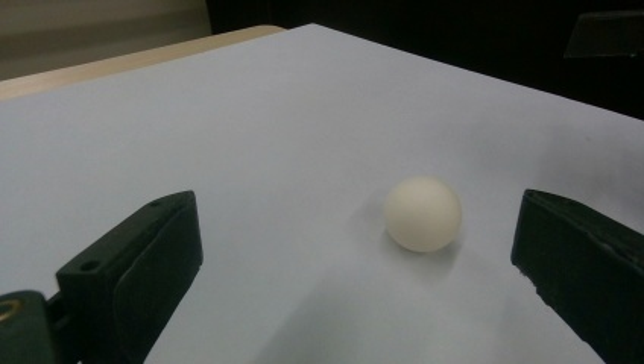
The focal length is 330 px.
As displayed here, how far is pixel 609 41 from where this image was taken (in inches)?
7.42

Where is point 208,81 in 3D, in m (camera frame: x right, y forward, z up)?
(-0.113, 0.328, 0.101)

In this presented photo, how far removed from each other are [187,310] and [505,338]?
14.4 cm

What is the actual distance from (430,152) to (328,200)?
0.335ft

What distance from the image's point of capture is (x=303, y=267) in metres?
0.170

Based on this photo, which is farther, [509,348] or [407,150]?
[407,150]

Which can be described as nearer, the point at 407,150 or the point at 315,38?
the point at 407,150

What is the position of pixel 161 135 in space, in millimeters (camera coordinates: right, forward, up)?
(-122, 250, 36)

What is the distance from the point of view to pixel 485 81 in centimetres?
37.5

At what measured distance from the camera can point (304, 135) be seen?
26.4 centimetres

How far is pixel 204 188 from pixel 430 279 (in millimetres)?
144

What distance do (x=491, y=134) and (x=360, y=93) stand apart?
0.415 ft

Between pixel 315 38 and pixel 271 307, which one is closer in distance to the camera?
pixel 271 307

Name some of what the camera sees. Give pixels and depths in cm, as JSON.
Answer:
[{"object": "ball", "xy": [421, 213], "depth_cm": 16.0}]

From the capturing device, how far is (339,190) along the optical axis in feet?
0.714

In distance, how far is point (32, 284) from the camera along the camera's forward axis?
151mm

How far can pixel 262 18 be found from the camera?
48.20 inches

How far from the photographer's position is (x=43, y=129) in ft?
0.801
